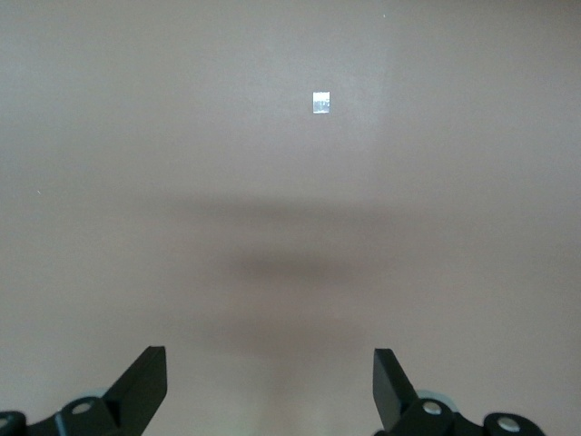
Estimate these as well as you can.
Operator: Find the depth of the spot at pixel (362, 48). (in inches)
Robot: Roughly 19.9 inches.
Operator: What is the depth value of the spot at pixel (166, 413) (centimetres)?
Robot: Its depth is about 67.6 centimetres.
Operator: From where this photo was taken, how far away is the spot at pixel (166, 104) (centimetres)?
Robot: That's 53.5 centimetres.
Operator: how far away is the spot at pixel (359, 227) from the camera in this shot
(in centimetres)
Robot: Estimated at 57.0 centimetres.
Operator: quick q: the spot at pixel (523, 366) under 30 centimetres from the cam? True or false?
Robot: false
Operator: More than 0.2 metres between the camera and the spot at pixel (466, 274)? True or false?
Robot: true
